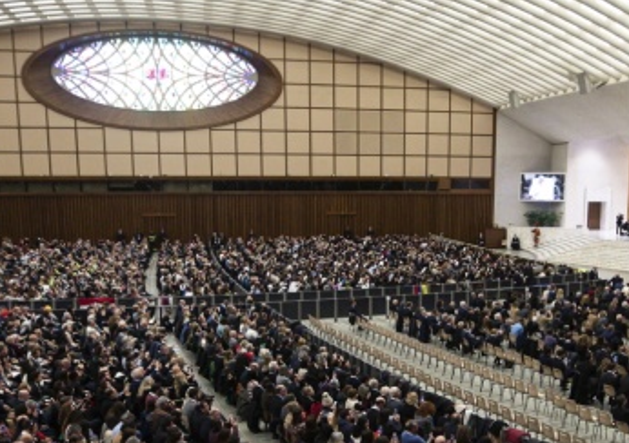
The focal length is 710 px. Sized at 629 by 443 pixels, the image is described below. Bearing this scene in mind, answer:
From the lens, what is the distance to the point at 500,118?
146 feet

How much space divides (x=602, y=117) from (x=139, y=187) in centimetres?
2510

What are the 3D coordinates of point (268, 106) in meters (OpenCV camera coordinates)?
(-2.58, -6.35, 41.89)

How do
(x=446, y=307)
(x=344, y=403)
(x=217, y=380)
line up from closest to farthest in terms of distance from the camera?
(x=344, y=403) < (x=217, y=380) < (x=446, y=307)

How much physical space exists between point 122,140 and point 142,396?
3122cm

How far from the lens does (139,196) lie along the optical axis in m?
41.3

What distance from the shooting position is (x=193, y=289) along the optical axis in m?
24.0

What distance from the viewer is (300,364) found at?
554 inches

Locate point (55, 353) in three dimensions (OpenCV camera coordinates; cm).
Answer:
(-548, 283, 1504)

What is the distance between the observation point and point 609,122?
3604 centimetres

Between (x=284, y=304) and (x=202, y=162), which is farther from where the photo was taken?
(x=202, y=162)

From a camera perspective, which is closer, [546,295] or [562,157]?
[546,295]

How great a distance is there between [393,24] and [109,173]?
1736cm

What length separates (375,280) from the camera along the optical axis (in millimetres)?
25744

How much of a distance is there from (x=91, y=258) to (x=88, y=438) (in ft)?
70.9

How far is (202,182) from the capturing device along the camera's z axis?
1652 inches

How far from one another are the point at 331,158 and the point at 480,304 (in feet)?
77.6

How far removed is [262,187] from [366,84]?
850cm

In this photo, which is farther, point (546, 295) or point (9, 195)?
point (9, 195)

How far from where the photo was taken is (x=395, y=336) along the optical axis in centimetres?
1871

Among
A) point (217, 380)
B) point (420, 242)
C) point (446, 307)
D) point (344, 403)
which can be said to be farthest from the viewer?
point (420, 242)

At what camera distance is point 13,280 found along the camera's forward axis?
25.8 metres

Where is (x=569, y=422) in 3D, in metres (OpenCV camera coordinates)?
(4.95, 3.89, 13.21)
